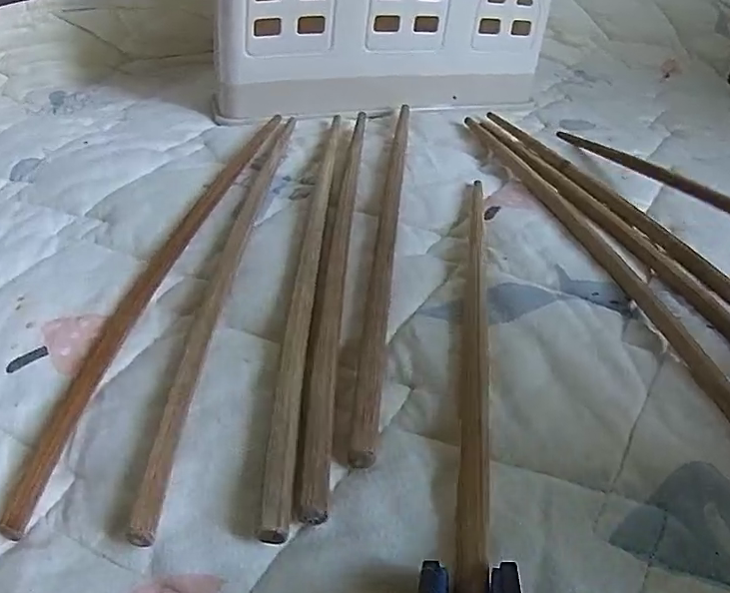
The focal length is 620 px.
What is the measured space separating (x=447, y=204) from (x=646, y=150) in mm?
158

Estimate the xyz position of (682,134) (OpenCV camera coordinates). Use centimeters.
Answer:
(20.3, -11.8, 36.4)

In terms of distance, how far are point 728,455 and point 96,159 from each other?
0.983 ft

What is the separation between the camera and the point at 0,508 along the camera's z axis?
0.129 meters

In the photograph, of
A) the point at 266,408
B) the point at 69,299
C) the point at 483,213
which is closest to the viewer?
the point at 266,408

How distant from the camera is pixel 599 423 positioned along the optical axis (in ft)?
0.510

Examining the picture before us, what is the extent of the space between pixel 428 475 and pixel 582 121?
286mm

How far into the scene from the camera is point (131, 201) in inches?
9.81

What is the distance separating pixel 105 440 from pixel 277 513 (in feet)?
0.176

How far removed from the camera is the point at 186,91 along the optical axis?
1.199 ft

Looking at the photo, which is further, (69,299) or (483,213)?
(483,213)

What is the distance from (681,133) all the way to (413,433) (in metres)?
0.327

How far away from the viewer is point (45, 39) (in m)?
0.382

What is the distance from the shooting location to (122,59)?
0.410 meters

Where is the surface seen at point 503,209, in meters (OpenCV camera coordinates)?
(0.056, -0.037, 0.249)

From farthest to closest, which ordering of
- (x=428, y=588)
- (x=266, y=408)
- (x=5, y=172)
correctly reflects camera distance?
(x=5, y=172), (x=266, y=408), (x=428, y=588)

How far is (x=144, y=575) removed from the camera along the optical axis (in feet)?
0.388

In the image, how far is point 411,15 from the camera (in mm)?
307

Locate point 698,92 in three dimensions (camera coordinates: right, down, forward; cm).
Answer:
(28.3, -19.8, 47.3)

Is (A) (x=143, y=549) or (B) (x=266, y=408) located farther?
(B) (x=266, y=408)

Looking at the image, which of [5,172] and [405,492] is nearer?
[405,492]

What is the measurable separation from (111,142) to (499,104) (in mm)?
223

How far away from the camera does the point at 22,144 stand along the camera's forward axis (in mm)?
315
